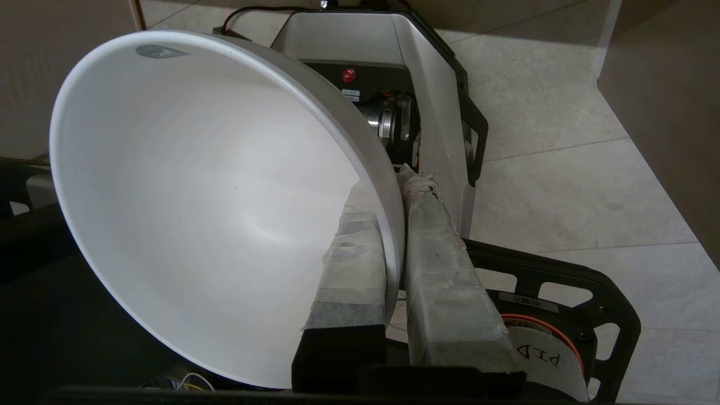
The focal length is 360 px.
**Question:** How far does the point at (688,257) lie from the point of view of this shot?
A) 1023 mm
B) 1869 mm
**Answer:** A) 1023 mm

**Question:** What distance separates the tiled floor near (562,185) from the camera?
A) 590 mm
B) 1764 mm
C) 3051 mm
D) 1021 mm
**Answer:** D) 1021 mm

**Question:** How far is the point at (576,243) from me, looking through this camera?
A) 1101 mm
B) 1542 mm
C) 786 mm
**Answer:** A) 1101 mm

